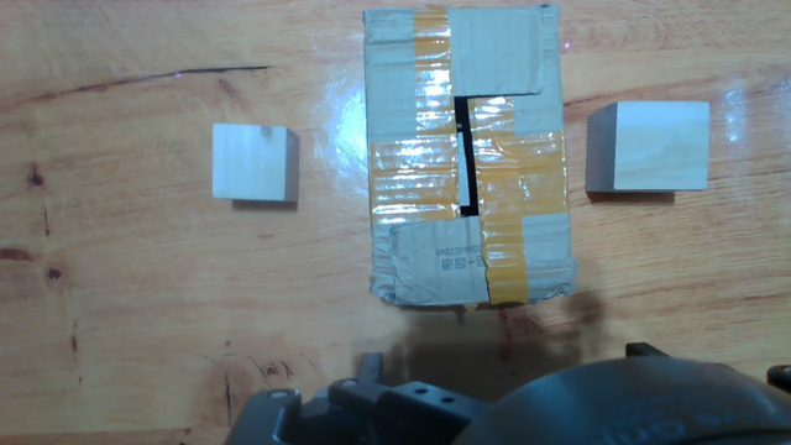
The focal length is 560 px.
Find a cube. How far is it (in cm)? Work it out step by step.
Position in the image: (647, 135)
Endpoints: (647, 101), (647, 192)
Apparent span = 192 - 101 = 91 px
True span: about 5.9 cm
Depth = focal length * true span / apparent span = 560 * 5.9 / 91 = 36.3 cm
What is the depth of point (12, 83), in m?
0.425
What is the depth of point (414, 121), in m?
0.311
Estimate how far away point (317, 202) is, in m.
0.427
